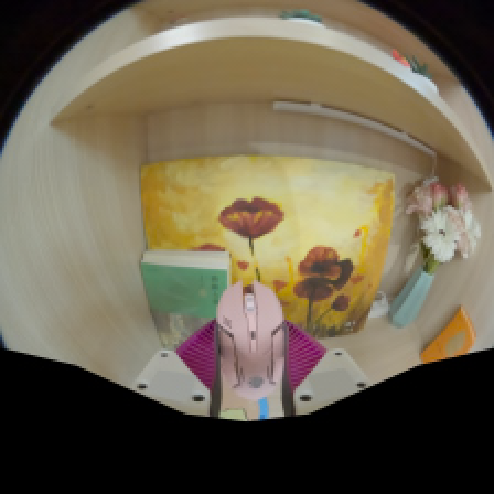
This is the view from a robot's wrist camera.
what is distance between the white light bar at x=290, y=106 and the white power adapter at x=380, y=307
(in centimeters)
~55.6 centimeters
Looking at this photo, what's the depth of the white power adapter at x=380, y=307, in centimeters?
~44.6 centimeters
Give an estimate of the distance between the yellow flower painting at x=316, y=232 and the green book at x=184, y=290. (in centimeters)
~25.8 centimeters
